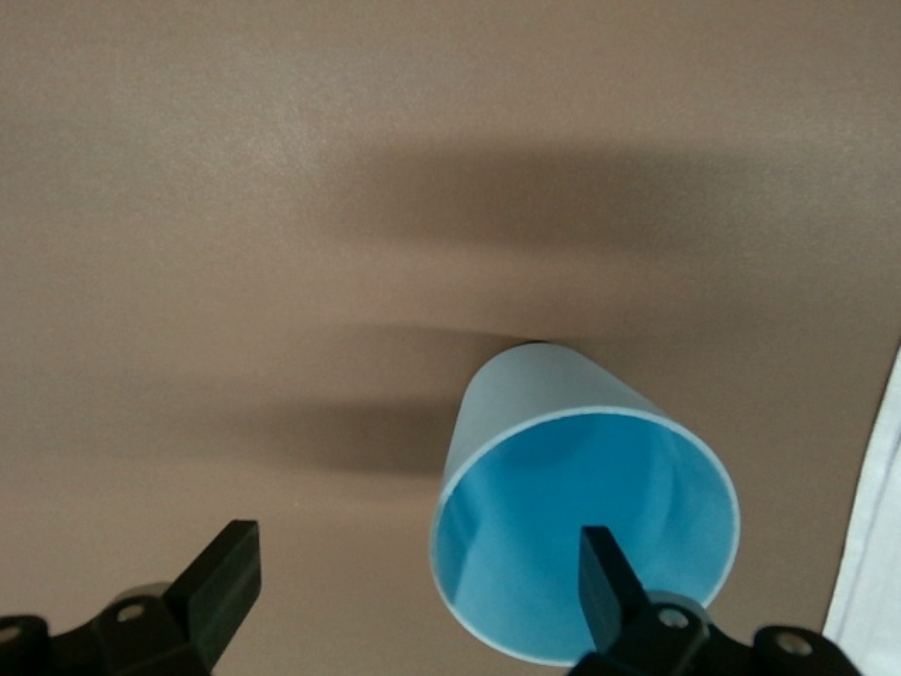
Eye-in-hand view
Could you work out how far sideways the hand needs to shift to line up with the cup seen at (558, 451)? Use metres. About 0.052 metres to the right, I think.
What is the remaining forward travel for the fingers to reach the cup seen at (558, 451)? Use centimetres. Looks like 5.6 centimetres.
